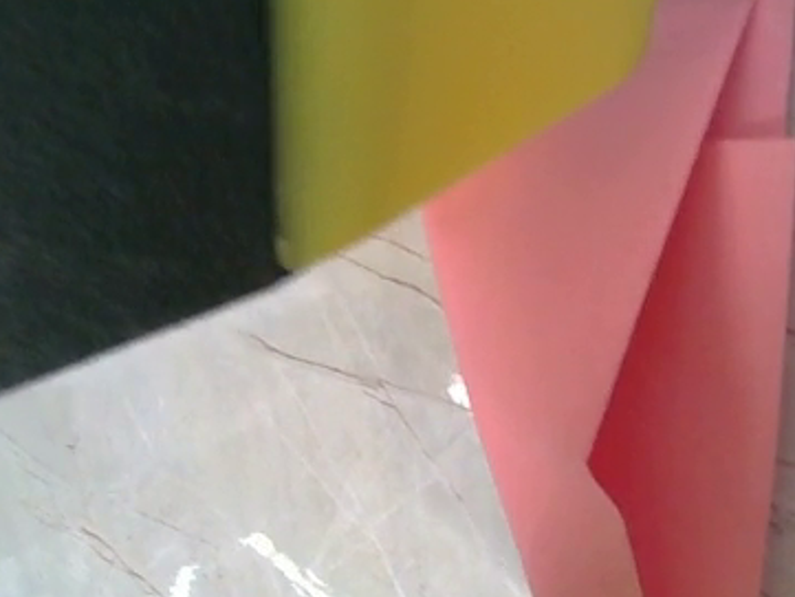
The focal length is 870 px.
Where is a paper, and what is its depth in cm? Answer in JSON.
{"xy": [613, 258], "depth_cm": 8.9}
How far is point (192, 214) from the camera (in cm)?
4.6
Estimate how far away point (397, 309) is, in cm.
11.2
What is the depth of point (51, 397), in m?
0.180
